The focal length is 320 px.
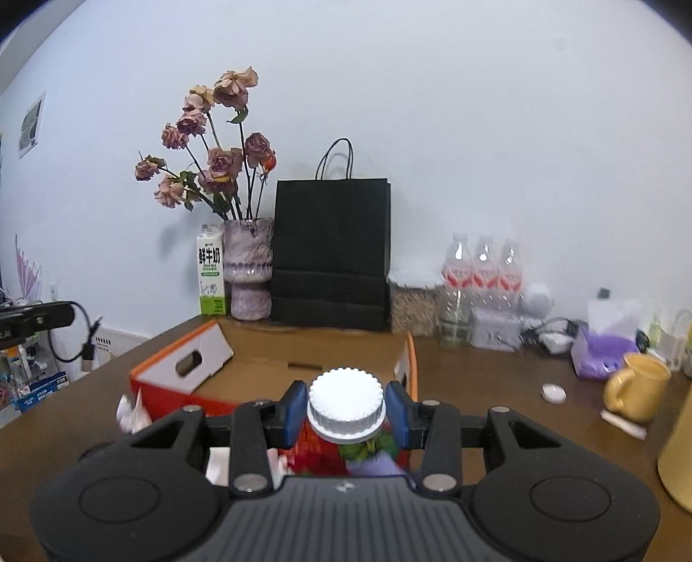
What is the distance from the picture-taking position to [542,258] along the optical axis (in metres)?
0.664

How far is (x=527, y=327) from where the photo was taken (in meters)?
0.644

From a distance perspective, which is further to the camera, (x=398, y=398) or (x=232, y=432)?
(x=398, y=398)

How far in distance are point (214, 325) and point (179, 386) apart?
0.480 ft

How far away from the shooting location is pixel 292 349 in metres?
0.523

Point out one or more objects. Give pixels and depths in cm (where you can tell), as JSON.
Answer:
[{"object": "open cardboard box", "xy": [303, 359], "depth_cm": 52.4}, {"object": "red flowers", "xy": [316, 458], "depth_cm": 23.3}, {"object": "USB plug", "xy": [89, 350]}]

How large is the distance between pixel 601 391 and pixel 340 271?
570 mm

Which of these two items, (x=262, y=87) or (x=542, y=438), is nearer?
(x=542, y=438)

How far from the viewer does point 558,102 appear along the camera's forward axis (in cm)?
53.9

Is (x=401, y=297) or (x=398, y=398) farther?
(x=401, y=297)

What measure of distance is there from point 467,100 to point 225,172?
1.886 ft

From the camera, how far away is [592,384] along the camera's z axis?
17.34 inches

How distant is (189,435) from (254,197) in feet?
2.411

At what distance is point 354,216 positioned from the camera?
0.638 meters

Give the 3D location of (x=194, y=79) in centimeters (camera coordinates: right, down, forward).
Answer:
(-47.5, -72.5, 72.3)

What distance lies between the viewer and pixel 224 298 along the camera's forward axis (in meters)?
0.784

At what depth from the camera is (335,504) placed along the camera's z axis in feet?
0.165

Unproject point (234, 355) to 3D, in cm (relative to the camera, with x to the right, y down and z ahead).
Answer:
(-19.9, 7.6, 54.3)
